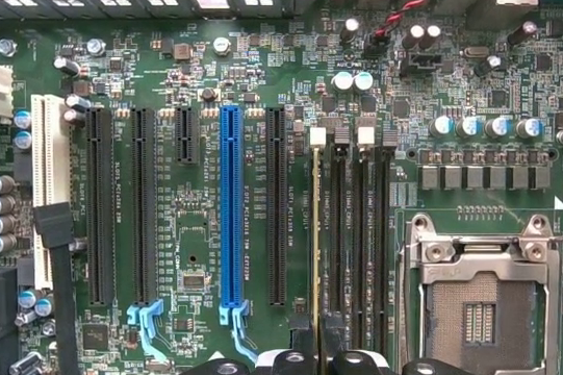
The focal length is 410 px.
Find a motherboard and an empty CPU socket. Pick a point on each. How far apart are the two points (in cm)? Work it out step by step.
Motherboard: pixel (194, 81), depth: about 19.1 cm
Empty CPU socket: pixel (480, 315), depth: about 19.1 cm
Gap in the image plane: about 17.3 cm
Depth gap = 19.1 - 19.1 = 0.0 cm
Total distance = sqrt(gap in the image plane^2 + depth gap^2) = sqrt(17.3^2 + 0.0^2) = 17.3 cm
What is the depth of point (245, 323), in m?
0.194
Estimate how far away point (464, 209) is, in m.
0.192
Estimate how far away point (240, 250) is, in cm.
18.7
